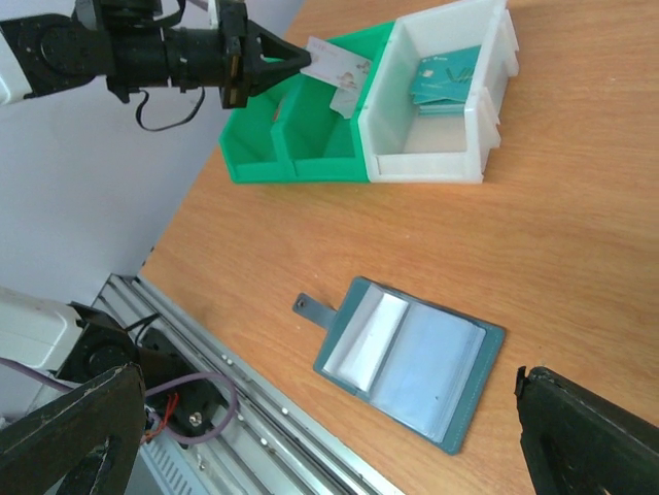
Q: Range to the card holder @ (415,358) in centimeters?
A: Its depth is about 33.9 cm.
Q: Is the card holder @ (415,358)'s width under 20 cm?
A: yes
